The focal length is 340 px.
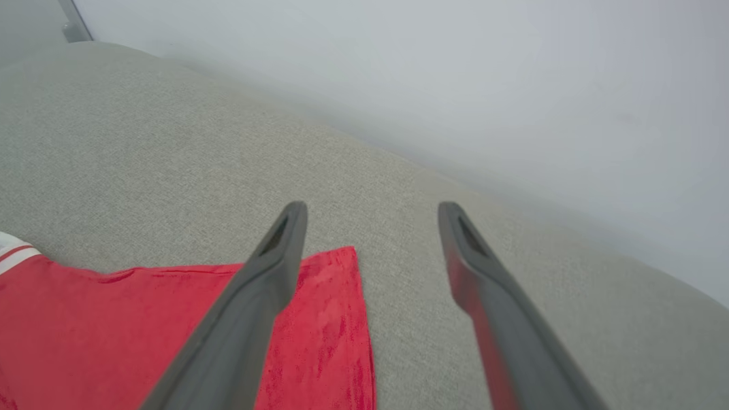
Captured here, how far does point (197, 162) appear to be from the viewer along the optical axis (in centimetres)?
38.3

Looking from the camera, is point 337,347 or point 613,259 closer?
point 337,347

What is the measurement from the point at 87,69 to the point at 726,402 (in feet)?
2.917

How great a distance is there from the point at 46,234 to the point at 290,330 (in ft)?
0.855

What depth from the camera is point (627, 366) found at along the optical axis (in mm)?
280

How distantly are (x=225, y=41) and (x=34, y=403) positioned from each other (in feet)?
2.138

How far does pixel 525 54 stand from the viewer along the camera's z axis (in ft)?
1.375

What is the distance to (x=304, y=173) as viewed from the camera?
1.267 ft

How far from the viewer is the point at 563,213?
1.793 feet

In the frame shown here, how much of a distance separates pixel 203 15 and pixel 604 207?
0.809 meters

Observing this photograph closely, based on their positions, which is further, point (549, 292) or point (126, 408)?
point (549, 292)

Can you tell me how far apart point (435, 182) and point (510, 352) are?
356 mm

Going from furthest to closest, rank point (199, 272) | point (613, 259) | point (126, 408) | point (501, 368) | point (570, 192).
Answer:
point (570, 192) → point (613, 259) → point (199, 272) → point (126, 408) → point (501, 368)

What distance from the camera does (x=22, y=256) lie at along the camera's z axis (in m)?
0.282

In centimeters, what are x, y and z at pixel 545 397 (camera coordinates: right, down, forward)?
(3.1, 3.3, 5.6)

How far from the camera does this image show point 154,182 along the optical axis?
35.9 cm

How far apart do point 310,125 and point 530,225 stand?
31.0 centimetres

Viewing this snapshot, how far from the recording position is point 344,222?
345mm

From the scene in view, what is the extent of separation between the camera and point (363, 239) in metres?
0.332

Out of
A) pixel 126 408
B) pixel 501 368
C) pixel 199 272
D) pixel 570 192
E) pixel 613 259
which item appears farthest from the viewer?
pixel 570 192

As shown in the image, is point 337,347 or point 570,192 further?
point 570,192

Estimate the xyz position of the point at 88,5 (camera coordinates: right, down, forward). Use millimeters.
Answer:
(-731, -528, 828)

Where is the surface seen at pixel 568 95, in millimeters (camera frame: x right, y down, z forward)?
(271, -146, 426)
